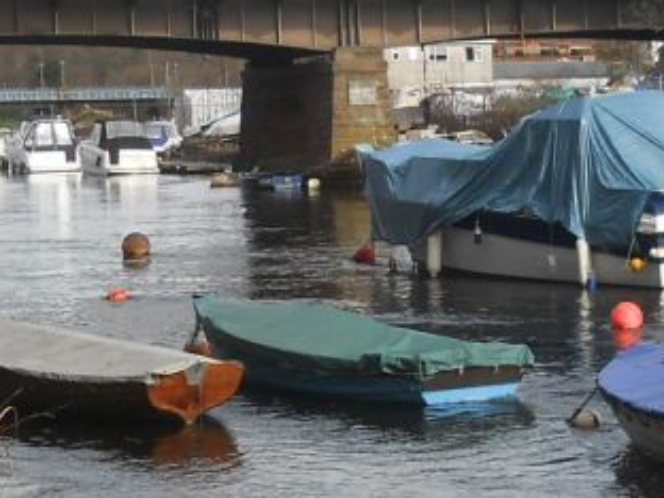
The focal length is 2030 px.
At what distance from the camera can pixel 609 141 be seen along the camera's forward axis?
41318 millimetres

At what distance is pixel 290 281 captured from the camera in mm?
46743

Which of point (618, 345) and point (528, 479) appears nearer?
point (528, 479)

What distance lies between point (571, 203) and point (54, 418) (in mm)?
16611

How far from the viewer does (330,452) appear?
2604cm

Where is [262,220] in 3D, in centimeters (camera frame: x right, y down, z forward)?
(-226, -95, 6739)

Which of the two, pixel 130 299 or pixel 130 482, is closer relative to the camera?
pixel 130 482

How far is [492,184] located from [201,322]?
45.8ft

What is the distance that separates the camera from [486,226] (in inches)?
1765

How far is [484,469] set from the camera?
24643 mm

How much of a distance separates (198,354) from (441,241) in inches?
646

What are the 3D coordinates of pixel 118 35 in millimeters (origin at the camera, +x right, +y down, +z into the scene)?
(-8238, -8277, 79120)

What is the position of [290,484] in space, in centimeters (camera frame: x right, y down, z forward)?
(-48, 277, 2422)

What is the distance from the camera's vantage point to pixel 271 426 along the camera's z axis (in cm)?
2787

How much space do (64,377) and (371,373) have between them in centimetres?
419

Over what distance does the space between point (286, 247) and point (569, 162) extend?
50.4ft

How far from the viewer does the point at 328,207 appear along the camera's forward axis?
7253cm

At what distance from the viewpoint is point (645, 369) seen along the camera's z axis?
25.3 metres

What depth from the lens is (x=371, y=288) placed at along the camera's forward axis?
45.1 metres

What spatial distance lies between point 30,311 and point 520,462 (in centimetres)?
1899

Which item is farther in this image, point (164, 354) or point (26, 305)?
point (26, 305)

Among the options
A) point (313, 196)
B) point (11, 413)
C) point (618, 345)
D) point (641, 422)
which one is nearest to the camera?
point (641, 422)

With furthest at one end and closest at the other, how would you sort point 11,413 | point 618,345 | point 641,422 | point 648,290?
point 648,290 > point 618,345 > point 11,413 > point 641,422
